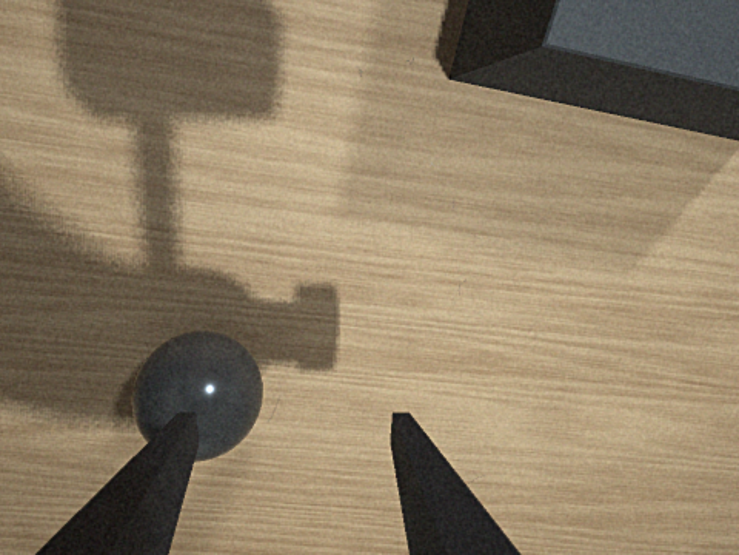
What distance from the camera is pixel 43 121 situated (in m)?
0.185

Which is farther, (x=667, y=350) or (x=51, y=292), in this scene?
(x=667, y=350)

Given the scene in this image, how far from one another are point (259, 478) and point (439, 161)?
0.770 feet

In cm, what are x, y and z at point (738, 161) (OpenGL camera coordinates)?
(19.8, 6.3, -25.2)

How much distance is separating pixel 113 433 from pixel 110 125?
7.43 inches

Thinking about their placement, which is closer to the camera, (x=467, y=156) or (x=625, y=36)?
(x=625, y=36)

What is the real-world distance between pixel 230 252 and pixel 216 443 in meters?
0.099

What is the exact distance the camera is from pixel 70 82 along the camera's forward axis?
0.182 m

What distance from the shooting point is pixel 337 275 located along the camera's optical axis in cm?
23.6

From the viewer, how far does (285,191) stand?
0.216 m

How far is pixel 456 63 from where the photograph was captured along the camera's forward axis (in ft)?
0.667

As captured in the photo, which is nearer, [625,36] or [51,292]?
[625,36]

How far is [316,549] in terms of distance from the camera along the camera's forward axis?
1.002 ft

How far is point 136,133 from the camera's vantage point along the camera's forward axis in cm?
19.4

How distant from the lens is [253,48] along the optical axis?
191 millimetres

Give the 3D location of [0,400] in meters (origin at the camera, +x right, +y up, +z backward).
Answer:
(-0.227, -0.075, -0.227)

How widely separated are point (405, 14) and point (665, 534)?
1.358 feet
